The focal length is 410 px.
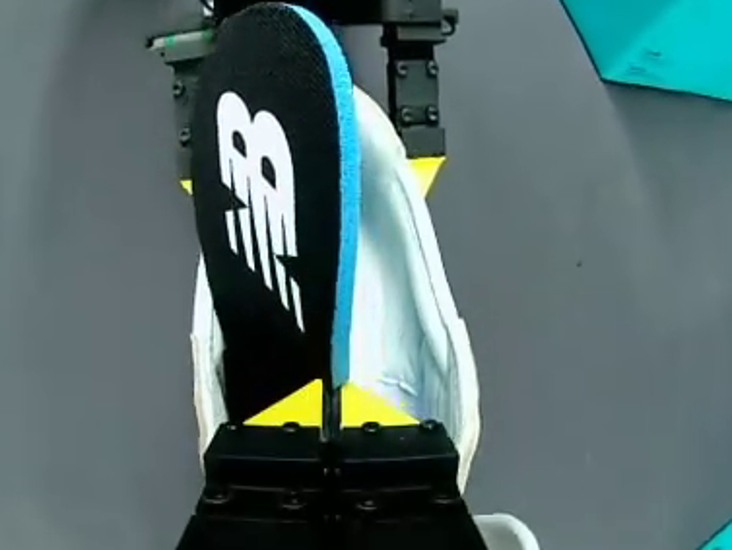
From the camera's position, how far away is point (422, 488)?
0.08 m

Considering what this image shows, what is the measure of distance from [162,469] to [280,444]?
0.525 feet

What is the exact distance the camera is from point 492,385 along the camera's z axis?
21.6 centimetres

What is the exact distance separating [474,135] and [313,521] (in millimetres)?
231

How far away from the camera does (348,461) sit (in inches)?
3.00

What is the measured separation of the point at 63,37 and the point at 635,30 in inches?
17.45

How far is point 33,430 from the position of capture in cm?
18.0

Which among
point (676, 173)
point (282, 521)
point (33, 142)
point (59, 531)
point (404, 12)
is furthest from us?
point (676, 173)

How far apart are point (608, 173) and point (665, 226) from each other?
0.07 m

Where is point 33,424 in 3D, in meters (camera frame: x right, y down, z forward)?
(-0.203, 0.102, 0.180)

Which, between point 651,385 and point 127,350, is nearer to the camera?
point 127,350

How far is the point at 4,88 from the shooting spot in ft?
0.68

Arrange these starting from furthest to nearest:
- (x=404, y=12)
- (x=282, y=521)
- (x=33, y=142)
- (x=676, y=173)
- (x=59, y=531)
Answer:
(x=676, y=173)
(x=33, y=142)
(x=59, y=531)
(x=404, y=12)
(x=282, y=521)

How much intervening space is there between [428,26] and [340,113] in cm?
10.0

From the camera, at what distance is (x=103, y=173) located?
20.9 centimetres

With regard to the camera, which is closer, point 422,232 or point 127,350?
point 422,232

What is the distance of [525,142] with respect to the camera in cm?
24.2

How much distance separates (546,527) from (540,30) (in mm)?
358

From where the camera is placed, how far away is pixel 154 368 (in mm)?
197

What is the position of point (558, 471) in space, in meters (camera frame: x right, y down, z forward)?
(0.119, 0.123, 0.212)

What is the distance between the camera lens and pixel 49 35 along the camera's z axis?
0.22m

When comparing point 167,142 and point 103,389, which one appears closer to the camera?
point 103,389

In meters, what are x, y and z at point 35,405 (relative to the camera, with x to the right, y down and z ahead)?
(-0.200, 0.089, 0.183)
